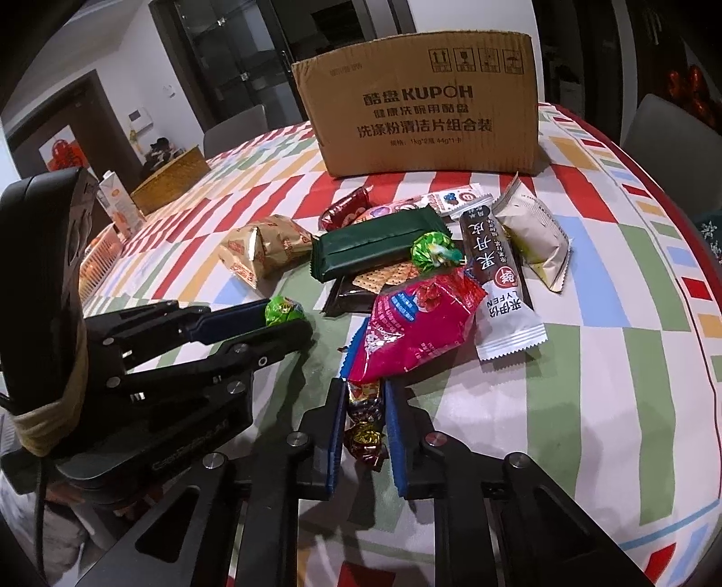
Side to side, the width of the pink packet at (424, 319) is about 3 cm.
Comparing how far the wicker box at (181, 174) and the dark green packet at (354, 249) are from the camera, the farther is the wicker box.
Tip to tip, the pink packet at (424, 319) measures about 6 cm.
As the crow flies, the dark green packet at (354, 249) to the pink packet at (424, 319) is 8 cm.
